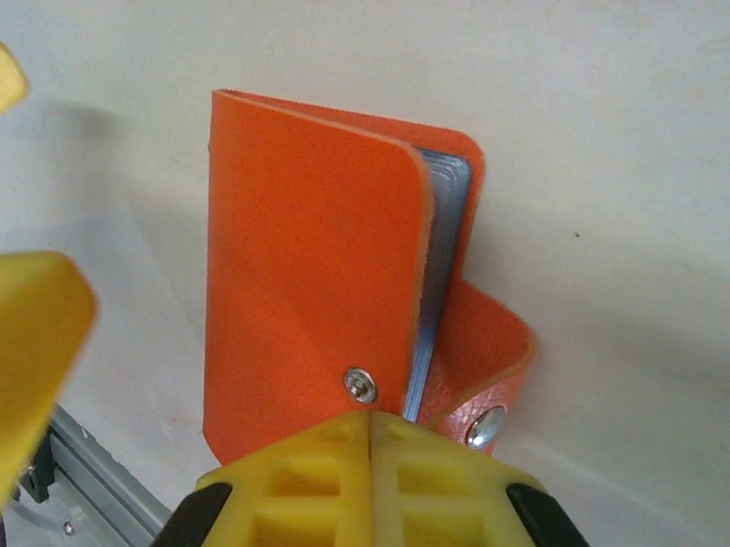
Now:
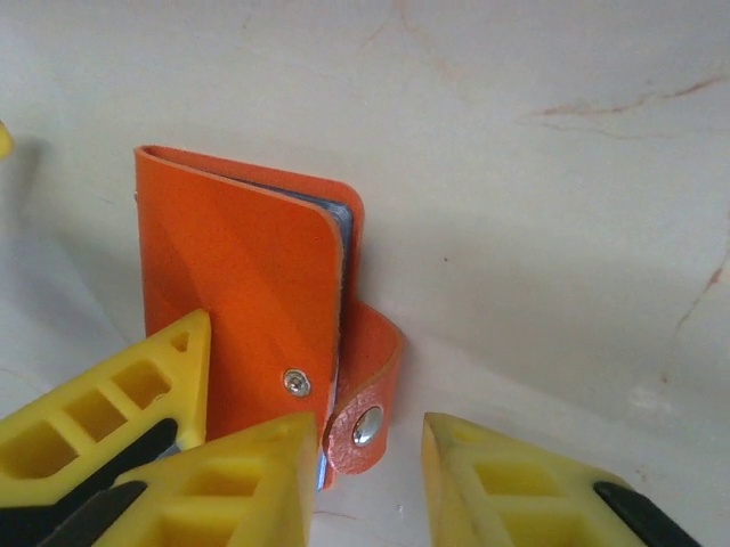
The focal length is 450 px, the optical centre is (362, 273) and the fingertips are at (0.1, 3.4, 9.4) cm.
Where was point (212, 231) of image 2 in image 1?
[288, 182]
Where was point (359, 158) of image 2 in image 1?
[483, 103]
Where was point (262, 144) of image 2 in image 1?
[360, 87]
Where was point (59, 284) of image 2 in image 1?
[125, 253]
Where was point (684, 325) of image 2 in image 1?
out of view
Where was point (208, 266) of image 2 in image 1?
[279, 224]
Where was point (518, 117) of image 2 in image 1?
[706, 45]
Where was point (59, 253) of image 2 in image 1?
[126, 220]
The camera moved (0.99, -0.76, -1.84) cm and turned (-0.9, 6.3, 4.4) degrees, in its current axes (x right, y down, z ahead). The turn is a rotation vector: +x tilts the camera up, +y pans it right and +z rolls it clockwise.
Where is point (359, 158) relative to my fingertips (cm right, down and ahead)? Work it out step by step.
Match in image 1: (483, 103)
Lens distortion: small
Without the rotation = (483, 103) rotated by (0.9, -6.3, -4.4) degrees = (419, 92)
Parallax in y = 92 - 158 = -66 px
Pixels from centre = 92 - 273 = -181 px
Depth = (focal length * move down - pixels from centre * move ahead) / parallax = (450 * (-0.76) - (-181) * (-1.84)) / (-66) = (-342 - 333.04) / (-66) = -675.04 / (-66) = 10.2 cm
Right of the camera = (x - centre x) * depth / focal length = (359 - 362) * 10.2 / 450 = -0.1 cm
Down from the camera = (y - centre y) * depth / focal length = (158 - 273) * 10.2 / 450 = -2.6 cm
Offset = (right, down, depth) - fingertips = (-0.1, -2.6, 10.2) - (0.1, 3.4, 9.4) = (-0.2, -6.0, 0.8) cm
Between the fingers? no
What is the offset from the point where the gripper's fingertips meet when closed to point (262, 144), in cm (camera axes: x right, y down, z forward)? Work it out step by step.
Match in image 1: (360, 87)
Lens distortion: small
Without the rotation = (360, 87) rotated by (0.9, -6.3, -4.4) degrees = (295, 80)
Parallax in y = 80 - 144 = -64 px
Pixels from centre = 80 - 273 = -193 px
Depth = (focal length * move down - pixels from centre * move ahead) / parallax = (450 * (-0.76) - (-193) * (-1.84)) / (-64) = (-342 - 355.12) / (-64) = -697.12 / (-64) = 10.9 cm
Right of the camera = (x - centre x) * depth / focal length = (262 - 362) * 10.9 / 450 = -2.4 cm
Down from the camera = (y - centre y) * depth / focal length = (144 - 273) * 10.9 / 450 = -3.1 cm
Offset = (right, down, depth) - fingertips = (-2.4, -3.1, 10.9) - (0.1, 3.4, 9.4) = (-2.5, -6.5, 1.5) cm
Between the fingers? no
